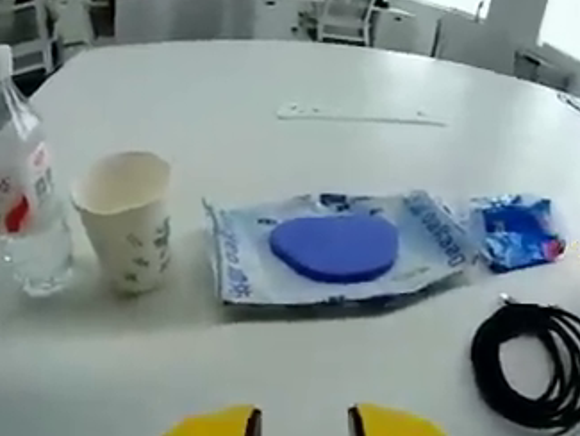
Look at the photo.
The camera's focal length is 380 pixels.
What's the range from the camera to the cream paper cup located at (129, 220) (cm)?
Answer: The depth is 20.1cm.
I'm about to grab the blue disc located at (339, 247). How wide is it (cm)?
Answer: Probably around 10.3cm.
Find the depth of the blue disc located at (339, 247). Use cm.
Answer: Its depth is about 29.5cm.
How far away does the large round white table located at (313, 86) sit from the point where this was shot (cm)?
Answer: That's 64.4cm.
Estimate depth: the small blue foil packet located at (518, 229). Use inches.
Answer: 14.2in.
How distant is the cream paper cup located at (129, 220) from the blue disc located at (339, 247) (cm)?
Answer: It's about 16.0cm.
